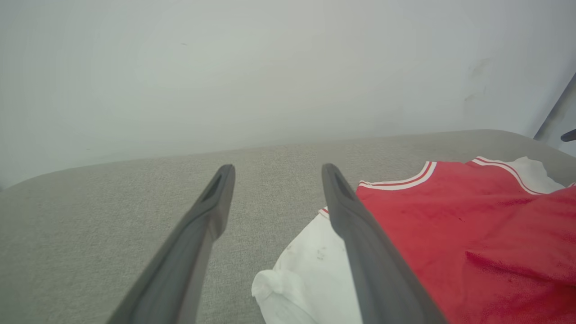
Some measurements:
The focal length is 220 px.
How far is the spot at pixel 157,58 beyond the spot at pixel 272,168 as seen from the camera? ~106 mm
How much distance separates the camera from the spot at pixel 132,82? ~461 mm
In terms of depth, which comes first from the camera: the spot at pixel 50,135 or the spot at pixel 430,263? The spot at pixel 430,263
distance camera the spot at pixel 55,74 ~418 mm
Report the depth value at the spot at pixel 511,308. ~159 mm
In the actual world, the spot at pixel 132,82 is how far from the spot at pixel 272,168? ~374 mm
